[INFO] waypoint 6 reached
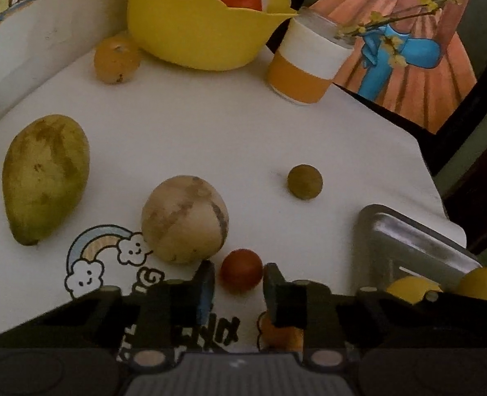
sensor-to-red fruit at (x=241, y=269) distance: 0.16 m.
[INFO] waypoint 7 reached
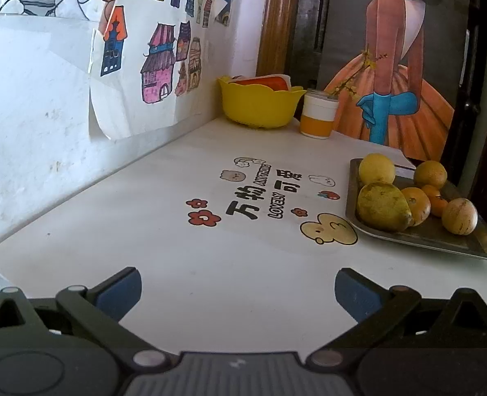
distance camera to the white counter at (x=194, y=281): 0.20 m.
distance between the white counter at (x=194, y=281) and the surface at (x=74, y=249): 0.10 m.
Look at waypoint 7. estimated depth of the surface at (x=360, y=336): 0.06 m.
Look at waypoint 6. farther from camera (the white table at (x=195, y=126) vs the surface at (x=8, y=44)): The white table at (x=195, y=126).
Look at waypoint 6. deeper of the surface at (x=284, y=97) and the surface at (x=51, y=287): The surface at (x=284, y=97).
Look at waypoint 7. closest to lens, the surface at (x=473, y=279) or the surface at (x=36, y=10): The surface at (x=36, y=10).
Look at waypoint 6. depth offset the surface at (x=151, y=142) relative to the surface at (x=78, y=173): 0.08 m.
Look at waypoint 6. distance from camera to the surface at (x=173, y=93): 0.28 m.
